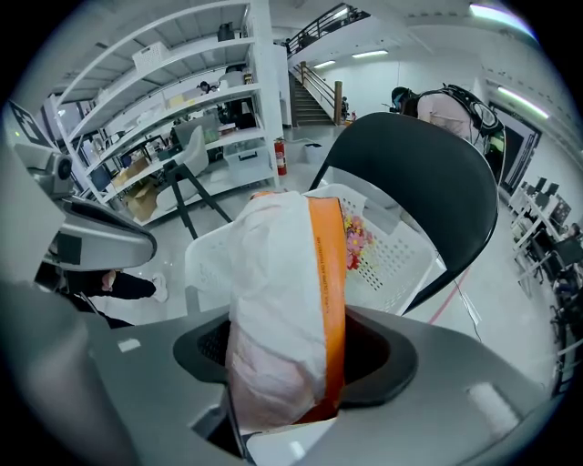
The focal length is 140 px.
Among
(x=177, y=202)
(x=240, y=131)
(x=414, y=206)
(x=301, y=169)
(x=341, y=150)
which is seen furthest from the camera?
(x=301, y=169)

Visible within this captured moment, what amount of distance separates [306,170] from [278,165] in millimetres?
402

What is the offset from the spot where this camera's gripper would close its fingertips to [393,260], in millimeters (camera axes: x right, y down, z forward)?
(213, -7, 134)

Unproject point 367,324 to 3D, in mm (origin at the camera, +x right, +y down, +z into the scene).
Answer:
(43, 49, 65)

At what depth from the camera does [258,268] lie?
0.07 meters

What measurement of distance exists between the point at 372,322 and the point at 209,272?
0.26m

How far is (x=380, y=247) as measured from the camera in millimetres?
259

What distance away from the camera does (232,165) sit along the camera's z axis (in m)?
1.12

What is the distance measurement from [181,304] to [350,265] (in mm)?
1191

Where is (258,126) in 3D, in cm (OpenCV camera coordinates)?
(-38.7, -130.3, 133.4)

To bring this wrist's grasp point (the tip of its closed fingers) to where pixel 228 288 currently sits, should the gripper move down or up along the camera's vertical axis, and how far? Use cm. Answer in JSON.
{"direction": "down", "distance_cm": 6.1}

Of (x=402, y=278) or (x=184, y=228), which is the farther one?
(x=184, y=228)

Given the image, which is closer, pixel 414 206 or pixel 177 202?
pixel 414 206

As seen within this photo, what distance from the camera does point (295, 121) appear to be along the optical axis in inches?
108.30

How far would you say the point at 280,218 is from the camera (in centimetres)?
8.4

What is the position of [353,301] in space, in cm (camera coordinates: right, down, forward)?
(16.0, 16.3, 31.7)

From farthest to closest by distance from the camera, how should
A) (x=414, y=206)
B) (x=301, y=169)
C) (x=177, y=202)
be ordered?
(x=301, y=169)
(x=177, y=202)
(x=414, y=206)

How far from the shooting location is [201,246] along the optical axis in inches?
8.73

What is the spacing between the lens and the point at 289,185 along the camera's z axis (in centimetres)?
152.4

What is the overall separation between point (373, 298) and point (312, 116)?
169.65 inches

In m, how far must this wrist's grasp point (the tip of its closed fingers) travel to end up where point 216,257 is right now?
0.20

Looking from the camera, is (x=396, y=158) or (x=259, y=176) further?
(x=259, y=176)

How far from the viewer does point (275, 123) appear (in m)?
1.29

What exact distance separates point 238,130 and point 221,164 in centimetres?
54.7

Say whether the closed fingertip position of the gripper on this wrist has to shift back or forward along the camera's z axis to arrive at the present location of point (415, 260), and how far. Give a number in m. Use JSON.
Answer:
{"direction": "forward", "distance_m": 0.085}

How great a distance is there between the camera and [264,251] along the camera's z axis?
0.242 ft

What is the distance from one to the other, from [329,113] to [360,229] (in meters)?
4.65
